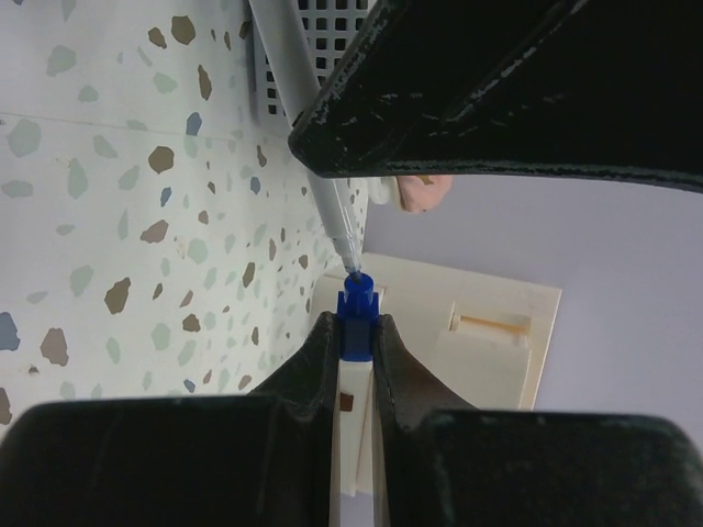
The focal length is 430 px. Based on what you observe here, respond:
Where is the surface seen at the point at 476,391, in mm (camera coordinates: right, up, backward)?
(98, -102, -364)

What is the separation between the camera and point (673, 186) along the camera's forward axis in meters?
0.073

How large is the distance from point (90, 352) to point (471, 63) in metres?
0.223

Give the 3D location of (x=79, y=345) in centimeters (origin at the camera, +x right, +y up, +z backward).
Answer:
(-13.8, -3.7, -21.0)

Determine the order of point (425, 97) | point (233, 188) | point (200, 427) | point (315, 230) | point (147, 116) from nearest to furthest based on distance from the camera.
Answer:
1. point (200, 427)
2. point (425, 97)
3. point (147, 116)
4. point (233, 188)
5. point (315, 230)

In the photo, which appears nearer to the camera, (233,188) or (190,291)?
(190,291)

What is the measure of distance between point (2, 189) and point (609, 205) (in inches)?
23.66

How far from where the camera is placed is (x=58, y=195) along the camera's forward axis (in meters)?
0.185

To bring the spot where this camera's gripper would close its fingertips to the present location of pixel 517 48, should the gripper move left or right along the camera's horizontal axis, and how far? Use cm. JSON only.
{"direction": "right", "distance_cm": 2.8}

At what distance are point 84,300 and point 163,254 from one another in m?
0.054

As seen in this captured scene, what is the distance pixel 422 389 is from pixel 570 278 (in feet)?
1.870

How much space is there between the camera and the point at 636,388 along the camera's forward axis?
583 mm

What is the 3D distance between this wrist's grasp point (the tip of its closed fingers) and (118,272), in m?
0.146

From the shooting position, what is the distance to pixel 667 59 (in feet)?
0.221

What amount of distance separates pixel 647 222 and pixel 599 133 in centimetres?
56.4

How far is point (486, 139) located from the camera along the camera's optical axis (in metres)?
0.085

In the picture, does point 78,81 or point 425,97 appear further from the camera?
point 78,81

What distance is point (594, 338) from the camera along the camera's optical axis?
23.14 inches

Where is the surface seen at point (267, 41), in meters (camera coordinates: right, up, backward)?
(-0.020, 0.050, -0.094)

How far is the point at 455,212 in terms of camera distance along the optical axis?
613 mm

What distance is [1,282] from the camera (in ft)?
0.557

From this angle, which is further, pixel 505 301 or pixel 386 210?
pixel 386 210

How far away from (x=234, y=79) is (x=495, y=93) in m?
0.248

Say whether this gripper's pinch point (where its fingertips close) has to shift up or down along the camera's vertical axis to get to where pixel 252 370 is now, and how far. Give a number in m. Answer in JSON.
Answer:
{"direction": "down", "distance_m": 0.071}

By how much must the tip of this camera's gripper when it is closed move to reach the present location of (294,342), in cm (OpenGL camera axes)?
(-6.8, -5.9, -31.2)

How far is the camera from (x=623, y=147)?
0.075 meters

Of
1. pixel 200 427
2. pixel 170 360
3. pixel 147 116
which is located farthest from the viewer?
pixel 170 360
